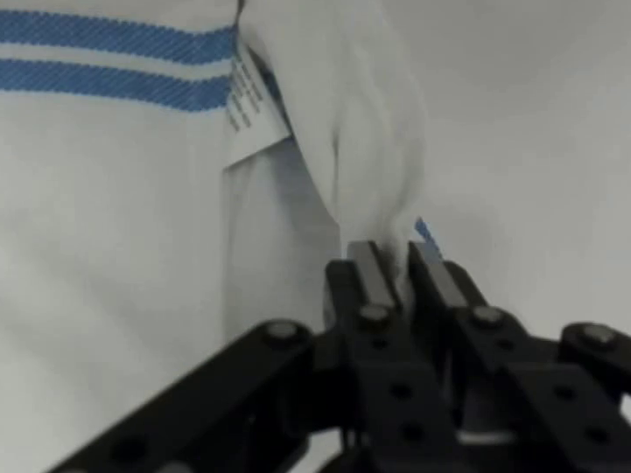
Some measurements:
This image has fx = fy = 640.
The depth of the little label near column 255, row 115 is 213 millimetres.
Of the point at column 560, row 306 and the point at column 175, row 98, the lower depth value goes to the point at column 175, row 98.
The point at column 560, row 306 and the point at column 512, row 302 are 20 millimetres apart.
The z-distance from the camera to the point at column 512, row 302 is 259 millimetres.
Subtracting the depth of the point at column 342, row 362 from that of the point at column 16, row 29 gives 72 millimetres.
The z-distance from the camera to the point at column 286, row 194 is 228 millimetres.
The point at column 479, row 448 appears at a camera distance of 99 millimetres.
